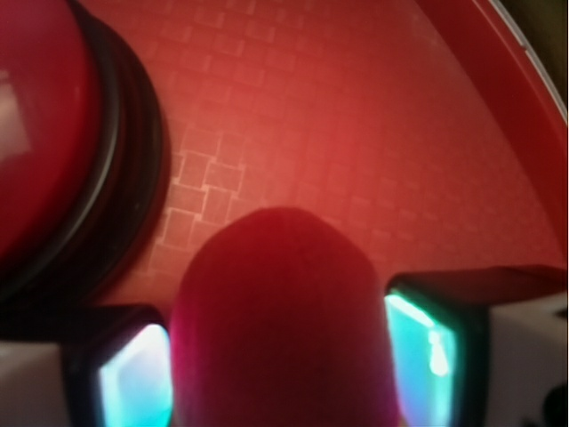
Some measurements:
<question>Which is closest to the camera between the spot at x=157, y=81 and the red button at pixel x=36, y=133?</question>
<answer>The red button at pixel x=36, y=133</answer>
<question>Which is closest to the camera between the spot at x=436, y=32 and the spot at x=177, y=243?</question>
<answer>The spot at x=177, y=243</answer>
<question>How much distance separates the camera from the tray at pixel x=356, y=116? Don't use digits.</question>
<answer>Nine centimetres</answer>
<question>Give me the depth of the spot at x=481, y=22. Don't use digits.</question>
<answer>Nine centimetres</answer>
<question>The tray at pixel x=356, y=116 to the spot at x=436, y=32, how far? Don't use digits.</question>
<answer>Five centimetres</answer>
